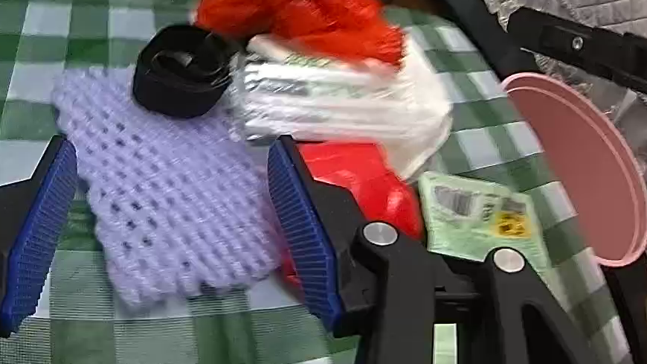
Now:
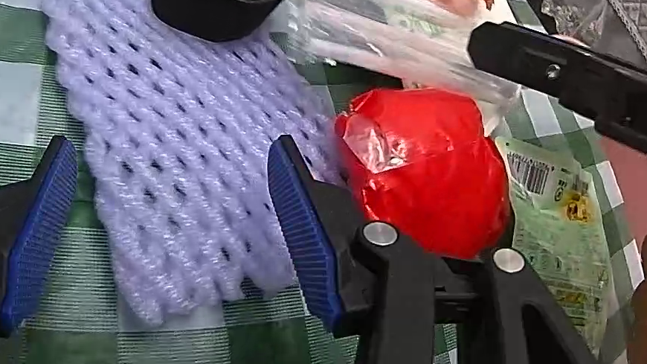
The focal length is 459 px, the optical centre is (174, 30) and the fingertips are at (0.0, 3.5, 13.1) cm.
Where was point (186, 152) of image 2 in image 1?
[156, 196]
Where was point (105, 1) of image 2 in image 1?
[99, 94]
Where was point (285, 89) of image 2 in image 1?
[234, 150]
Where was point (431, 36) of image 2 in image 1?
[350, 101]
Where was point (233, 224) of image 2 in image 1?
[190, 243]
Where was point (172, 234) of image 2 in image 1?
[146, 247]
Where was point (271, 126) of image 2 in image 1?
[221, 177]
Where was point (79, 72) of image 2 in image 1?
[82, 146]
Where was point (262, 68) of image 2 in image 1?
[217, 136]
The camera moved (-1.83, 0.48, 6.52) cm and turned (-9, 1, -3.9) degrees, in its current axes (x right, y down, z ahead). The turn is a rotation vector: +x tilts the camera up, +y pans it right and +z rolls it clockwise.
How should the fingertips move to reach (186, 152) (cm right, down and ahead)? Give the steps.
Same point in image 1: (156, 196)
Lens distortion: small
With the camera's turn undone = (156, 196) rotated by (9, -1, 3.9) degrees = (140, 117)
Shift in x = 140 - 186 = -46 px
Pixels from centre = 140 - 174 = -34 px
Depth = (focal length * move right - pixels from centre * move ahead) / shift = (459 * (-1.83) - (-34) * 6.52) / (-46) = (-839.97 - (-221.68)) / (-46) = -618.29 / (-46) = 13.4 cm
Right of the camera = (x - centre x) * depth / focal length = (186 - 174) * 13.4 / 459 = 0.4 cm
Down from the camera = (y - centre y) * depth / focal length = (152 - 30) * 13.4 / 459 = 3.6 cm
From the fingertips = (right, down, depth) - fingertips = (0.4, 3.6, 13.4) - (0.0, 3.5, 13.1) = (0.4, 0.1, 0.3) cm
Would the fingertips close on that exact spot? yes
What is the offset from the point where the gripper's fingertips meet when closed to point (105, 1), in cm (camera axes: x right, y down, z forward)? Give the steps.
Same point in image 1: (99, 94)
Lens distortion: too large to triangulate
Depth by eye ~ 18.0 cm
Right of the camera = (x - centre x) * depth / focal length = (105 - 174) * 18.0 / 459 = -2.7 cm
Down from the camera = (y - centre y) * depth / focal length = (1 - 30) * 18.0 / 459 = -1.1 cm
From the fingertips = (right, down, depth) - fingertips = (-2.7, -1.1, 18.0) - (0.0, 3.5, 13.1) = (-2.7, -4.6, 4.9) cm
Would the fingertips close on that exact spot? no
